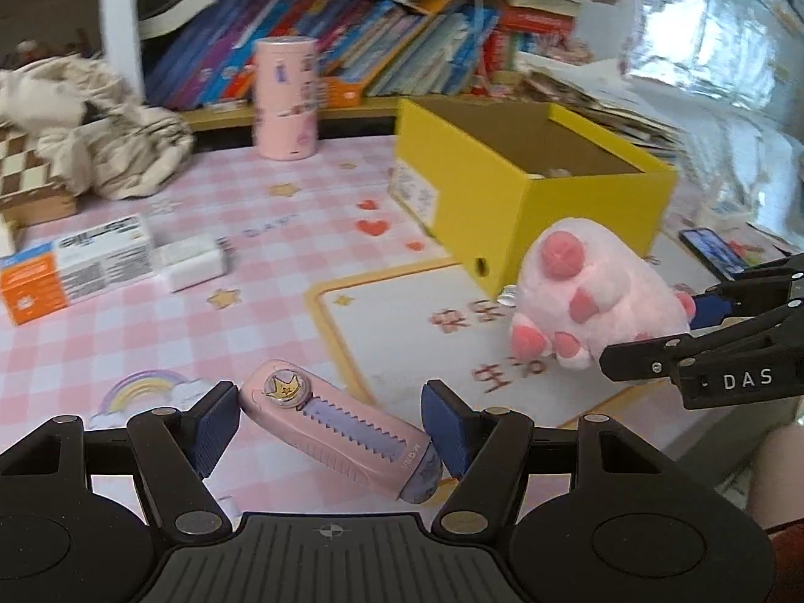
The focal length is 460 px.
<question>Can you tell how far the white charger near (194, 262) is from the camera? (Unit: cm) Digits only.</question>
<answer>37</answer>
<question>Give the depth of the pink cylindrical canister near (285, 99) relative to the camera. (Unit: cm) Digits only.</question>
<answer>55</answer>
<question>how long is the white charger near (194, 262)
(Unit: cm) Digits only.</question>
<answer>6</answer>
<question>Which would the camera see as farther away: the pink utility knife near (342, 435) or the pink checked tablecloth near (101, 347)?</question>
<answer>pink checked tablecloth</answer>
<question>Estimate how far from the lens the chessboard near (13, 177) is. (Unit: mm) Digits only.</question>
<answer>427</answer>
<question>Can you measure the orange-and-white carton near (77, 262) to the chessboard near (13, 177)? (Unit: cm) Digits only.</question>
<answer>21</answer>
